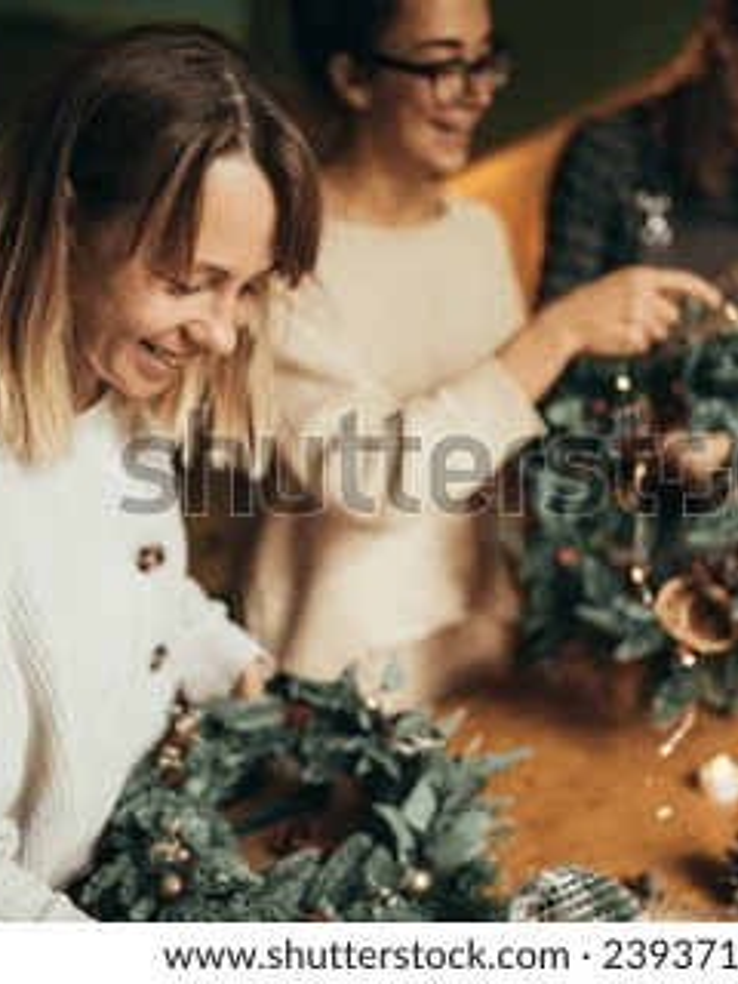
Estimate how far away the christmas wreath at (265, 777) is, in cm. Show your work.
Endpoints: (73, 884), (494, 881)
True span ≈ 33.6 cm
Span in the image = sqrt((494 - 73)^2 + (884 - 881)^2) = 421 px
Focal length ≈ 1290 px
Distance from the camera = focal length * true span / span in the image = 1290 * 33.6 / 421 = 103.0 cm
